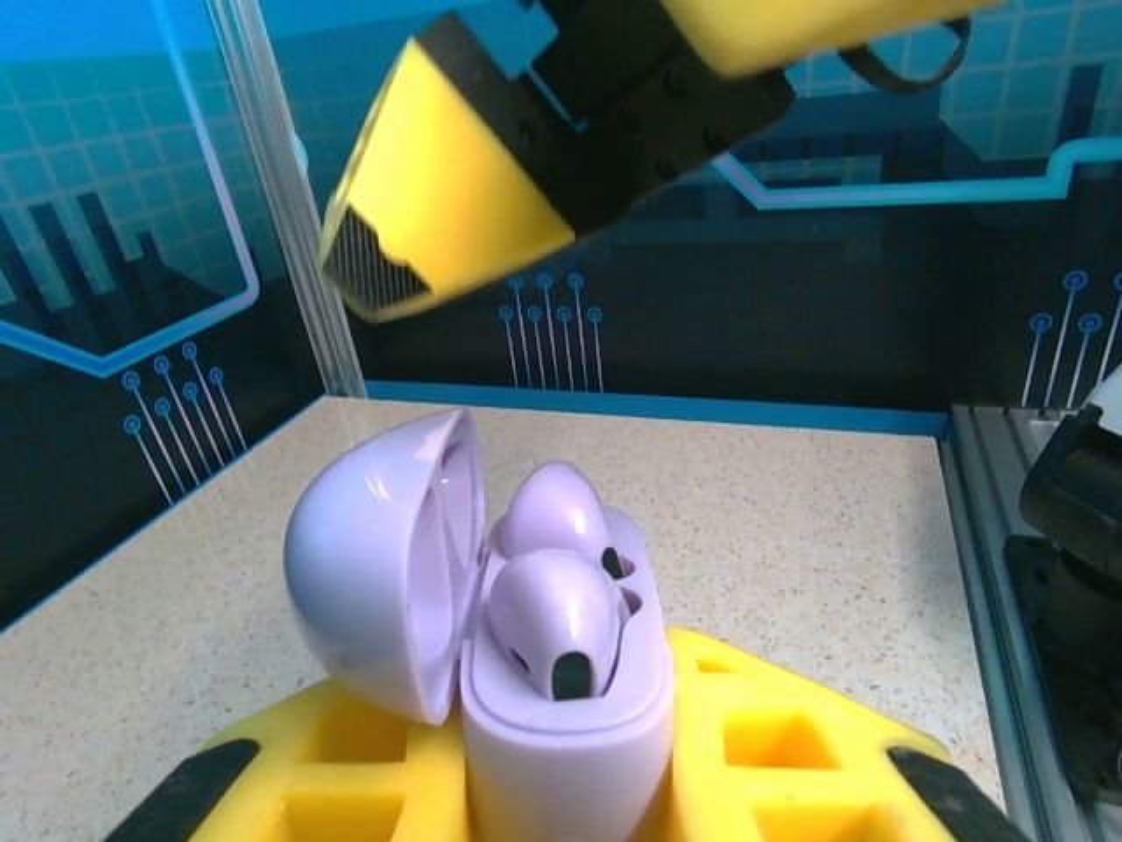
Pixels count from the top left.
Question: Suppose the lid leans over sideways onto the lilac earbud at pixel column 558, row 613. Which side of the lid should be propped, left or right, camera's view?
Answer: right

Question: Knock the lilac earbud at pixel column 558, row 613 into the lid: which way does the lid go on camera, left or right?
Answer: left

